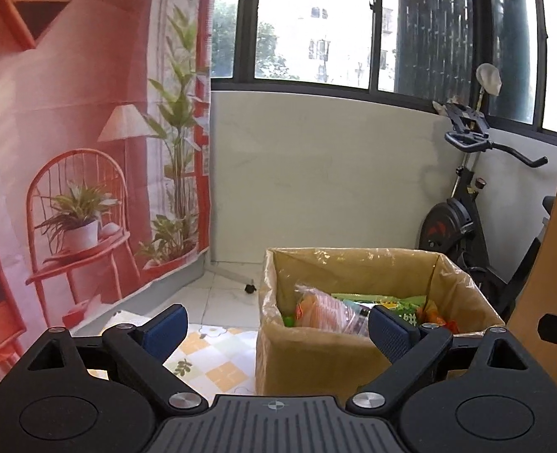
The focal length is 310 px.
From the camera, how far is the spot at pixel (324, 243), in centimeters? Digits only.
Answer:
182.6
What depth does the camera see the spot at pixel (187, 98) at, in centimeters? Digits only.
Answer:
120.2
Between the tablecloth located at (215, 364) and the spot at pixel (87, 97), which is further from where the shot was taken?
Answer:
spot at pixel (87, 97)
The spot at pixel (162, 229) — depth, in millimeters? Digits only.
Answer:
1249
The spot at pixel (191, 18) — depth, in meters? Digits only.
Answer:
1.073
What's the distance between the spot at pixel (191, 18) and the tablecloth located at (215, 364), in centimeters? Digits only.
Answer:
129.1
